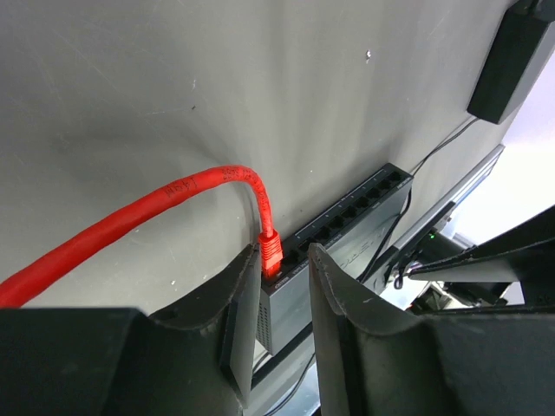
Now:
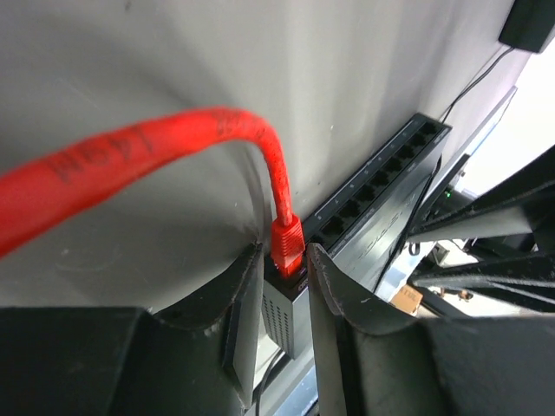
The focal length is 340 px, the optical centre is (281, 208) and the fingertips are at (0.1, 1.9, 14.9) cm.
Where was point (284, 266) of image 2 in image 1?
[266, 268]
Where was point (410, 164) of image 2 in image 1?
[375, 202]
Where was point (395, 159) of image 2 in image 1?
[364, 198]
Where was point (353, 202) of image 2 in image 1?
[326, 228]
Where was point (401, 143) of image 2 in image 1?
[371, 186]
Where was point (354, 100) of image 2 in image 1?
[329, 153]
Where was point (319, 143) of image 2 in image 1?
[301, 182]
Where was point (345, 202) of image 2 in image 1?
[320, 227]
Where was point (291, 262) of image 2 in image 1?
[271, 265]
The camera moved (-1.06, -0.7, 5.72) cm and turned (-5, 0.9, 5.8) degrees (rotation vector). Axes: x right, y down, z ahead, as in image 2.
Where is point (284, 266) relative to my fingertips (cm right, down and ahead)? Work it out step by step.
In image 1: (266, 268)
Lens distortion: small
Corrected for the turn = (266, 268) rotated by (5, -0.9, -5.8) degrees = (265, 239)
Parallax in y = 239 - 266 = -27 px
Pixels from centre = 239 - 208 = 31 px
Depth = (focal length * move down - pixels from centre * move ahead) / parallax = (340 * (-0.7) - 31 * 5.72) / (-27) = (-238 - 177.32) / (-27) = -415.32 / (-27) = 15.4 cm
Right of the camera = (x - centre x) * depth / focal length = (284 - 281) * 15.4 / 340 = 0.1 cm
Down from the camera = (y - centre y) * depth / focal length = (266 - 208) * 15.4 / 340 = 2.6 cm
From the fingertips = (right, down, depth) - fingertips = (0.1, 2.6, 15.4) - (0.1, 1.9, 14.9) = (0.0, 0.7, 0.5) cm
Between the fingers? yes
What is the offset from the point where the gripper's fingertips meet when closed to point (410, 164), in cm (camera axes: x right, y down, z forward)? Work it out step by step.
In image 1: (375, 202)
Lens distortion: small
Corrected for the turn = (375, 202) rotated by (5, -0.9, -5.8) degrees = (367, 163)
Parallax in x = 367 - 410 = -43 px
Pixels from centre = 367 - 281 = 86 px
Depth = (focal length * move right - pixels from centre * move ahead) / parallax = (340 * (-1.06) - 86 * 5.72) / (-43) = (-360.4 - 491.92) / (-43) = -852.32 / (-43) = 19.8 cm
Right of the camera = (x - centre x) * depth / focal length = (410 - 281) * 19.8 / 340 = 7.5 cm
Down from the camera = (y - centre y) * depth / focal length = (164 - 208) * 19.8 / 340 = -2.6 cm
From the fingertips = (right, down, depth) - fingertips = (7.5, -2.6, 19.8) - (0.1, 1.9, 14.9) = (7.4, -4.5, 4.9) cm
Between the fingers? no
